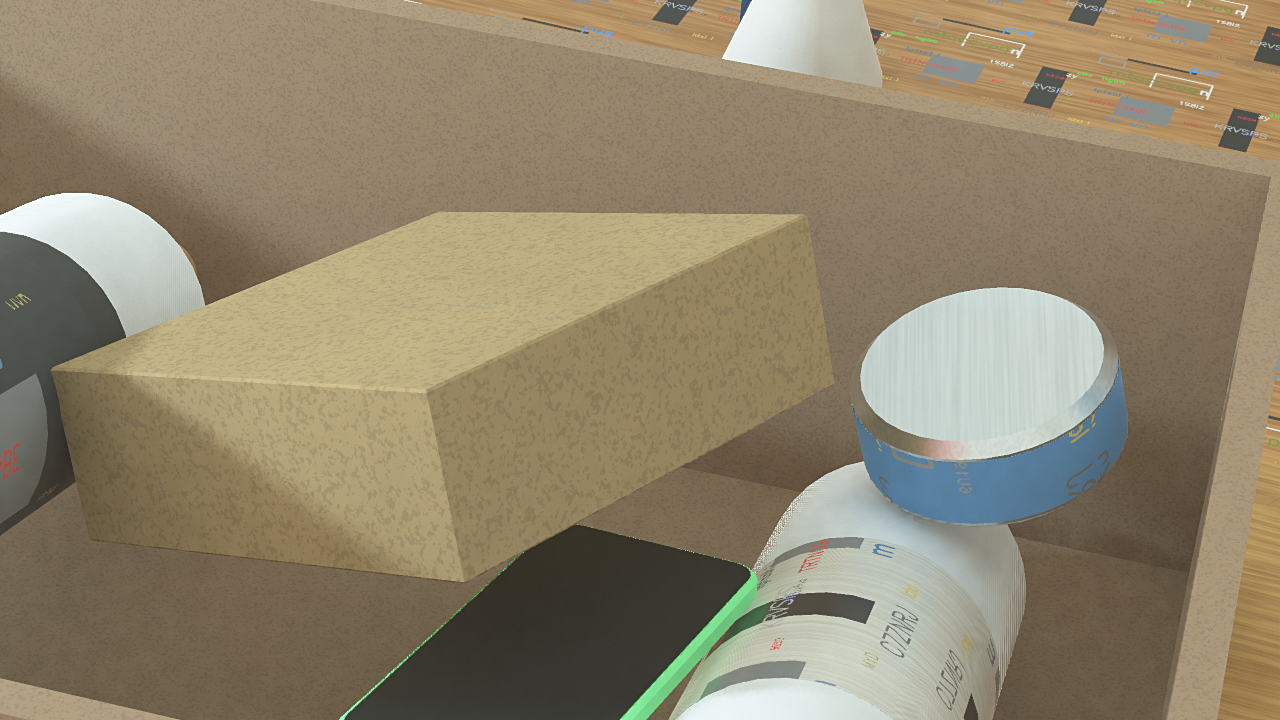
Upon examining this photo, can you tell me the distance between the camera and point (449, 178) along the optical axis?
1.107 metres

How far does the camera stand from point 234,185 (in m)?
1.133

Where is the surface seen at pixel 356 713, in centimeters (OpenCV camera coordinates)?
(-7.7, 9.6, 82.7)

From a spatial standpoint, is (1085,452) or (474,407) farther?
(1085,452)

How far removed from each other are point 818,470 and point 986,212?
5.15 inches

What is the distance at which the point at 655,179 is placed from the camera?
1084mm

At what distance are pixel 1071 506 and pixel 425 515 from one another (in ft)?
1.178

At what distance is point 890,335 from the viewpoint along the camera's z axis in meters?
0.983

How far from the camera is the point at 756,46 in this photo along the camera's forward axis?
1108mm

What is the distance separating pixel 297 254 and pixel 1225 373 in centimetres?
34.3

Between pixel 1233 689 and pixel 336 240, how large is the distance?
363mm

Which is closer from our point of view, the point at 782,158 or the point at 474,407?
the point at 474,407

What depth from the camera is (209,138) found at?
44.29 inches

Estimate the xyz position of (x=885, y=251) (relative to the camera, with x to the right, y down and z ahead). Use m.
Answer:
(0.086, -0.038, 1.075)

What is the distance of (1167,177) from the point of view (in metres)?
1.031

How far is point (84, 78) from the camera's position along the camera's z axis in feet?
3.692

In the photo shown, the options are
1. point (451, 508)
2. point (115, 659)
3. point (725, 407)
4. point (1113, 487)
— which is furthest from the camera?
point (1113, 487)

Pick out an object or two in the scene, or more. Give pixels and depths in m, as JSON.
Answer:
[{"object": "can", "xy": [990, 407], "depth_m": 0.943}]
